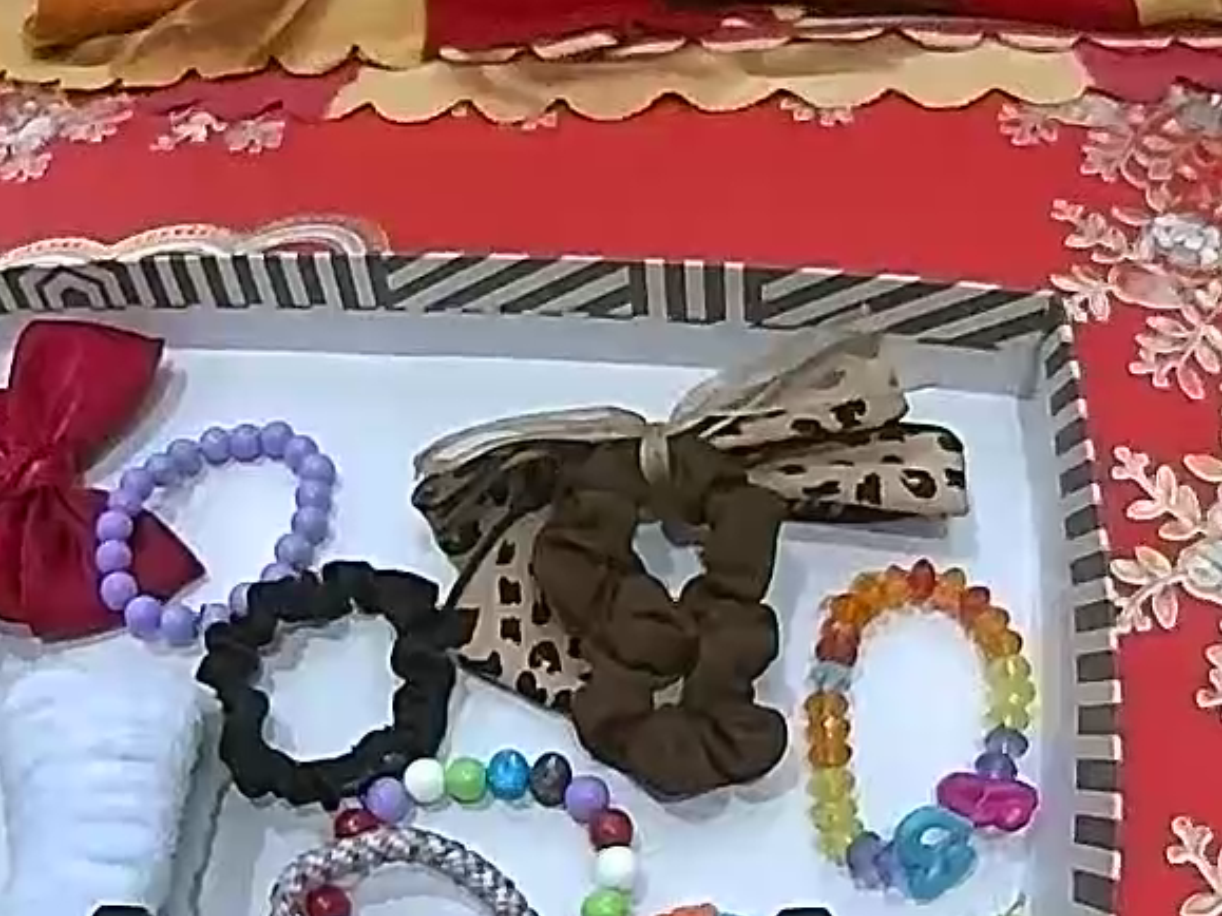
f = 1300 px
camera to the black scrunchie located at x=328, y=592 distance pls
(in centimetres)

approx. 31.1 centimetres

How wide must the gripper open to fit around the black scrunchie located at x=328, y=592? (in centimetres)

approx. 6.1 centimetres

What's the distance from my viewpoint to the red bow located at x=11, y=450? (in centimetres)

approx. 34.9 centimetres

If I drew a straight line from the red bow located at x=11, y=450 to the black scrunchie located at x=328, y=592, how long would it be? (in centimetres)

approx. 10.9 centimetres

